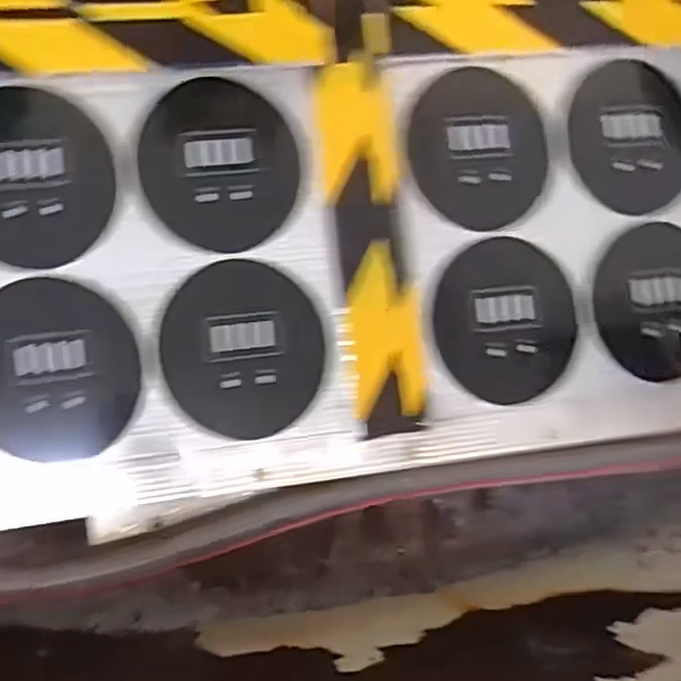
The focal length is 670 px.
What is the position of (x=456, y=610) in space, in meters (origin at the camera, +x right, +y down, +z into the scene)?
(0.099, 0.247, 0.618)

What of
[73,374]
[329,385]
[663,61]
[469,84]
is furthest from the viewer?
[663,61]

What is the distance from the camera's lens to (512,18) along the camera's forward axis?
1.864ft

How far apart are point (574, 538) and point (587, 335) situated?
0.902 feet

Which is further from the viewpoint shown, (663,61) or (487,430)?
(663,61)

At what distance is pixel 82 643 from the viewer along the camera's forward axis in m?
0.523

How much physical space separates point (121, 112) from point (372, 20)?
209mm

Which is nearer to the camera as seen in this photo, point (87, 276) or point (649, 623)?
point (87, 276)

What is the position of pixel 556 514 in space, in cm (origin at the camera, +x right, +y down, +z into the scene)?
(21.2, 18.2, 72.6)

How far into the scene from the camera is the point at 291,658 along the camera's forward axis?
20.35 inches

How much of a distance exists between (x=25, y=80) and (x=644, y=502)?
27.56 inches

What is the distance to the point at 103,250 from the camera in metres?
0.449

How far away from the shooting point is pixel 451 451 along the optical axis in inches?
20.68

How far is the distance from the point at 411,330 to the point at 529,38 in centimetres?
25.2

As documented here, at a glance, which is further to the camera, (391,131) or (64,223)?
(391,131)

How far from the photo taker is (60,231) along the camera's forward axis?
441 mm

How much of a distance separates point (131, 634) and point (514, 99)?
54.8 cm

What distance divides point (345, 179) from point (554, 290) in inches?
7.28

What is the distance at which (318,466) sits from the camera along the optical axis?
488mm

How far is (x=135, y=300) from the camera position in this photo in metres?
0.449

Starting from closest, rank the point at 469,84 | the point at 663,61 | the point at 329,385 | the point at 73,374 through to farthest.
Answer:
1. the point at 73,374
2. the point at 329,385
3. the point at 469,84
4. the point at 663,61

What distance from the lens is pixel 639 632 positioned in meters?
0.521

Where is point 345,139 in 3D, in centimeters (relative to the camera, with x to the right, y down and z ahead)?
(-0.2, -14.7, 51.7)
